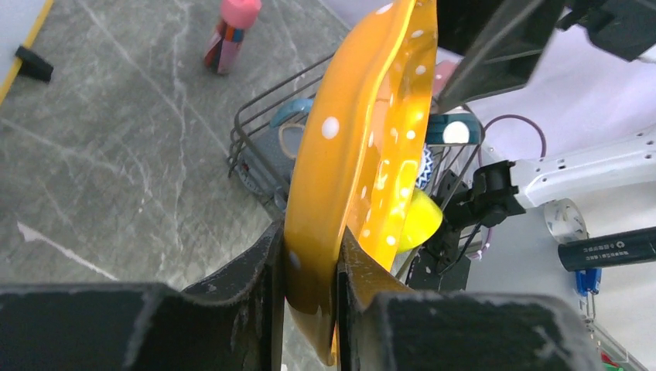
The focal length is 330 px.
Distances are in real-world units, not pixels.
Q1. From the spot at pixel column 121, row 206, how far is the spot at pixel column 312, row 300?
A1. My estimate is 0.318 metres.

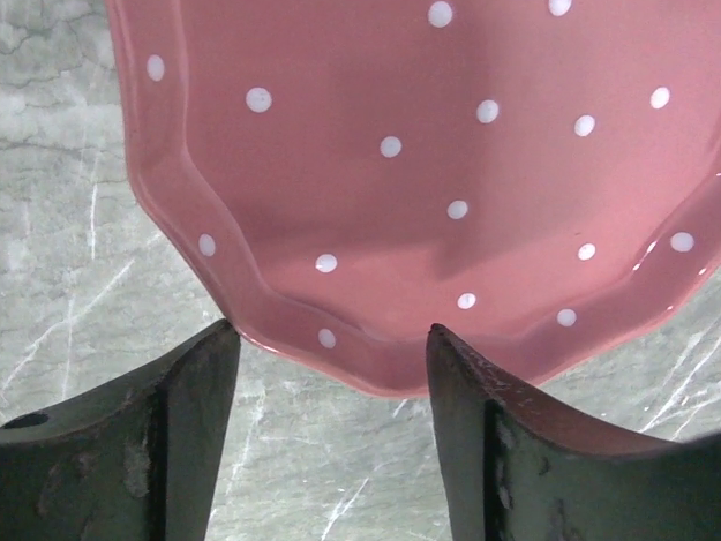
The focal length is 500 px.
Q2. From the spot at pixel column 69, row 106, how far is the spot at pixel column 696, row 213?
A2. My estimate is 0.211 metres.

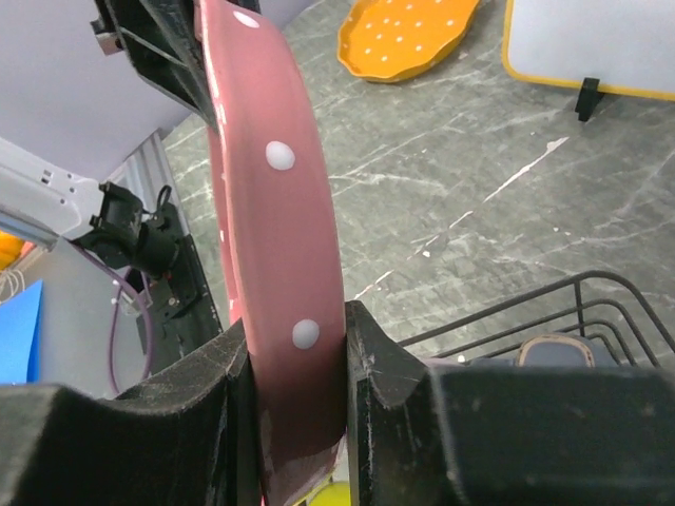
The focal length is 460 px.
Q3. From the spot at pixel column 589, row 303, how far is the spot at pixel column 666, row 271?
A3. My estimate is 0.061 metres.

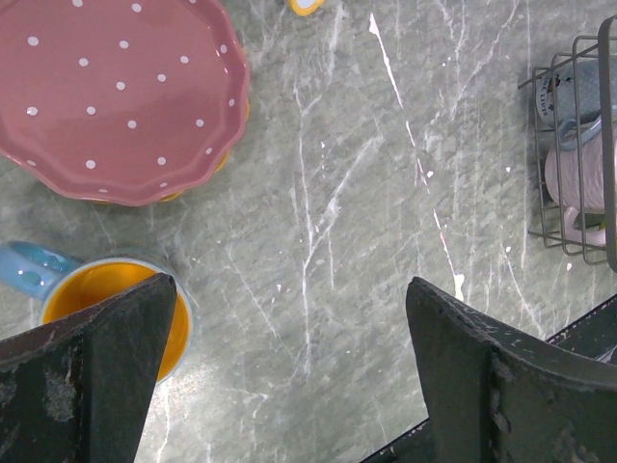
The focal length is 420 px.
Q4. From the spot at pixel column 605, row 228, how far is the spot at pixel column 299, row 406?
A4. My estimate is 0.345 metres.

